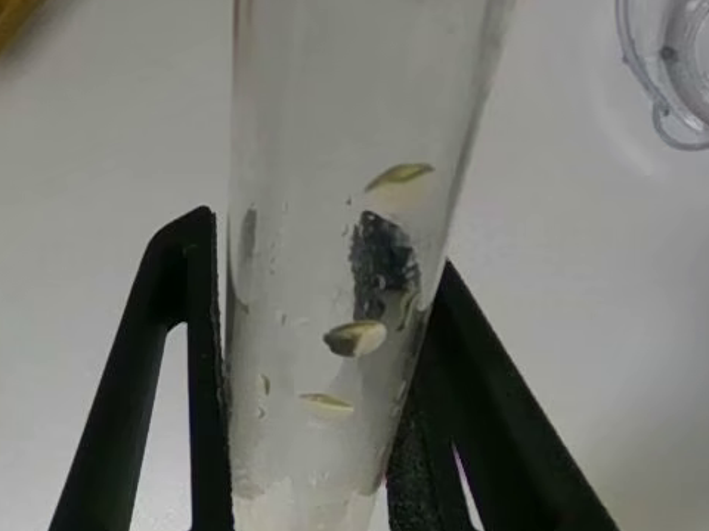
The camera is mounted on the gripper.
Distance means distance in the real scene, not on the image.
direct distance the spot at (52,372)–the spot at (476,353)	25.1 cm
farther object (the spot at (680,469) | the spot at (40,39))	the spot at (40,39)
the spot at (476,353) distance from lens	10.5 cm
measured distance the spot at (680,469) to the spot at (641,381)	2.6 cm
the spot at (641,381) distance to camera	28.9 cm
